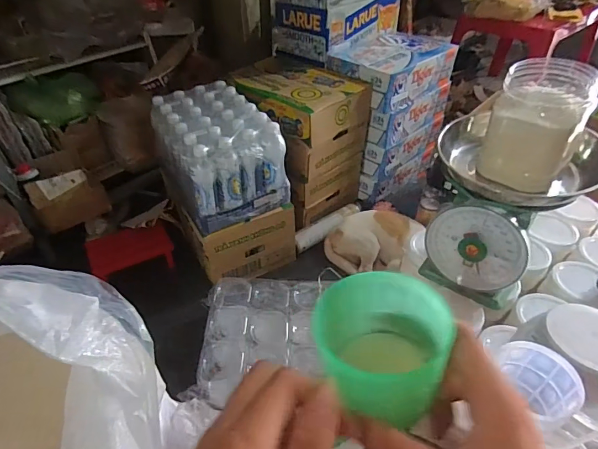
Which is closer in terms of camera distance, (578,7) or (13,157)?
(13,157)

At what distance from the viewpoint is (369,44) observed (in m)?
1.373

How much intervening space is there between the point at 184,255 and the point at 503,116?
103.8 cm

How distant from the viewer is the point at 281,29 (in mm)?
1449

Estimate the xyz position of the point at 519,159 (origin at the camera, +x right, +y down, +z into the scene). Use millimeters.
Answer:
(273, -81, 522)

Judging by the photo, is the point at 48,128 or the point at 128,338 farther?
the point at 48,128

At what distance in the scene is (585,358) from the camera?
21.06 inches

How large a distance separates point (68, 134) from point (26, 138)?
0.125 metres

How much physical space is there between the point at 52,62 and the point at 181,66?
1.388ft

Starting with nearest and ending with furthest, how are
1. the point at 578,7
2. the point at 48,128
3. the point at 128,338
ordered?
the point at 128,338, the point at 48,128, the point at 578,7

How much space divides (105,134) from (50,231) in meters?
0.396

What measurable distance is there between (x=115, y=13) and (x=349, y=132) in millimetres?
913

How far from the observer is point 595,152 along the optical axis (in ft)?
1.724

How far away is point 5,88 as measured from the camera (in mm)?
1160

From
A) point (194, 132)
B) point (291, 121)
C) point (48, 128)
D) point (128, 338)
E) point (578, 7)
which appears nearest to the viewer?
point (128, 338)

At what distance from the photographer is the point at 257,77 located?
127.7cm

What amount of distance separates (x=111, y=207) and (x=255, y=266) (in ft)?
1.773

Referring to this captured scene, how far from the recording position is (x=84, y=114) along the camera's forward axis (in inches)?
51.15

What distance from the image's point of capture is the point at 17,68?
1192 millimetres

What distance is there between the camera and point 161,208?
4.079 feet

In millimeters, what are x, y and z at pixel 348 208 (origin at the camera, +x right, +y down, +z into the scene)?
(160, -52, 1350)

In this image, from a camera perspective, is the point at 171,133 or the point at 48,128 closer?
the point at 171,133

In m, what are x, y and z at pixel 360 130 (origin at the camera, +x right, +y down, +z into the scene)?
(0.193, -0.301, 1.301)
